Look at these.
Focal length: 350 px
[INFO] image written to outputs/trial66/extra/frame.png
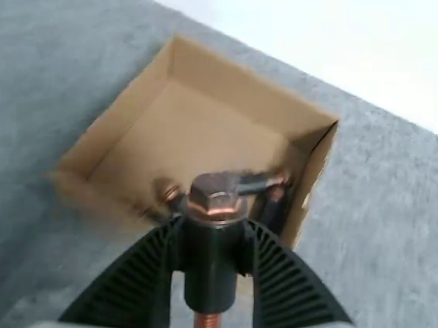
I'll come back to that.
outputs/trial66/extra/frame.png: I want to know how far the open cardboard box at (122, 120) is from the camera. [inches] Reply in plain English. The image puts the open cardboard box at (122, 120) at a depth of 10.9 inches.
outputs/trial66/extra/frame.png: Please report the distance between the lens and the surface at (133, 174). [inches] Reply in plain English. The surface at (133, 174) lies at roughly 11.0 inches from the camera.
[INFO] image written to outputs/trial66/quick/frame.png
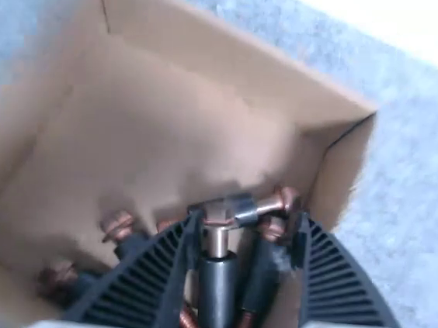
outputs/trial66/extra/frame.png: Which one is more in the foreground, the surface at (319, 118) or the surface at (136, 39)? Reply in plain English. Between the surface at (136, 39) and the surface at (319, 118), the nearer to the camera turns out to be the surface at (319, 118).
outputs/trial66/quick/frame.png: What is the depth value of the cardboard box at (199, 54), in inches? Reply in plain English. From where the picture was taken, the cardboard box at (199, 54) is about 7.6 inches away.
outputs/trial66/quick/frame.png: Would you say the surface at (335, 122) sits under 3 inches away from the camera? no
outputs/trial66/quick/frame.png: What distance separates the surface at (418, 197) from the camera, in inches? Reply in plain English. The distance between the lens and the surface at (418, 197) is 8.7 inches.
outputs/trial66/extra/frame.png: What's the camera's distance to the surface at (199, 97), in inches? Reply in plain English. The distance from the camera to the surface at (199, 97) is 13.0 inches.
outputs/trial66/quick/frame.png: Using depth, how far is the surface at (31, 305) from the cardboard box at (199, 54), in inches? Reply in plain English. The cardboard box at (199, 54) lies at a distance from the surface at (31, 305) of about 5.6 inches.
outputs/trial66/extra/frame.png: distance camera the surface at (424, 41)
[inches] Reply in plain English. The surface at (424, 41) is at a depth of 11.8 inches.
